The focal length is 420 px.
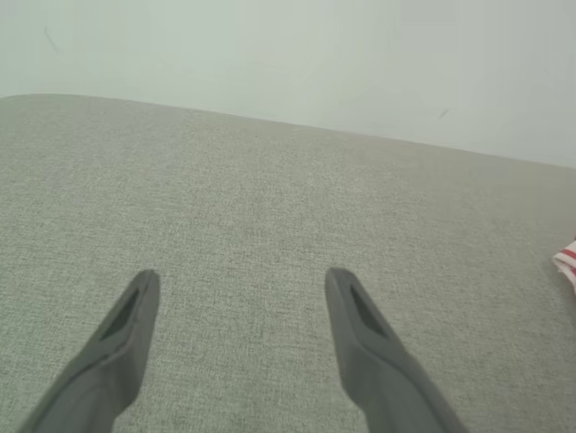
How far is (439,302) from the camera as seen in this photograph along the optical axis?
242 mm

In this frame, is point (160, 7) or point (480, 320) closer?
point (480, 320)

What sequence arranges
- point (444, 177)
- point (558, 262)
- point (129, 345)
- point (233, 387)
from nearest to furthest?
1. point (129, 345)
2. point (233, 387)
3. point (558, 262)
4. point (444, 177)

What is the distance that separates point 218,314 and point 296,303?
0.04m

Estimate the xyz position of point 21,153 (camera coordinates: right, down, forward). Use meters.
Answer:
(-0.213, -0.052, 0.316)

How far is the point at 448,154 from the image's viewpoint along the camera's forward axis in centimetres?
45.7

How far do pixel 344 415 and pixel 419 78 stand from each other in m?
0.56

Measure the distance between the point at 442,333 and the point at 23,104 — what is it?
0.45 meters

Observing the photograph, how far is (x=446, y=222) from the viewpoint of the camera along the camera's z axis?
31.3 centimetres

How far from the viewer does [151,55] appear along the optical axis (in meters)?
0.60

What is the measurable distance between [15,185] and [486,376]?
1.026ft

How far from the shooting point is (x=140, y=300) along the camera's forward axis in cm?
9.1

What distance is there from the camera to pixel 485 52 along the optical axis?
2.040ft

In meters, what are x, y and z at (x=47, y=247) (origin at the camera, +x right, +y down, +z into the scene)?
(-0.139, 0.017, 0.225)

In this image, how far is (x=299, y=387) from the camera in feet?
0.61

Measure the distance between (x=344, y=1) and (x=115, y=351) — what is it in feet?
1.97

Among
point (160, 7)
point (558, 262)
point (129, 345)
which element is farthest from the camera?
point (160, 7)

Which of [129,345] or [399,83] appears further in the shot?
[399,83]

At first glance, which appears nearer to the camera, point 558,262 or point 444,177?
point 558,262

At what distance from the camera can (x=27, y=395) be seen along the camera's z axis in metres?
0.15

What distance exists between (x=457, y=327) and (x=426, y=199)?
0.13 m

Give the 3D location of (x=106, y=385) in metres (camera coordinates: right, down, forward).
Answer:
(-0.034, 0.032, 0.072)

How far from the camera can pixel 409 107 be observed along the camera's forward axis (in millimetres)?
653
